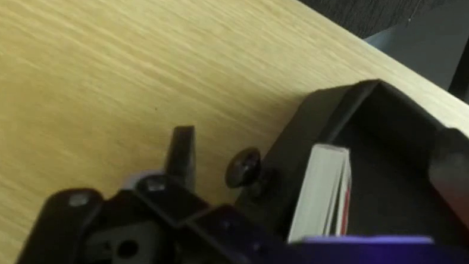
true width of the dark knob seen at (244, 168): 1.6 cm
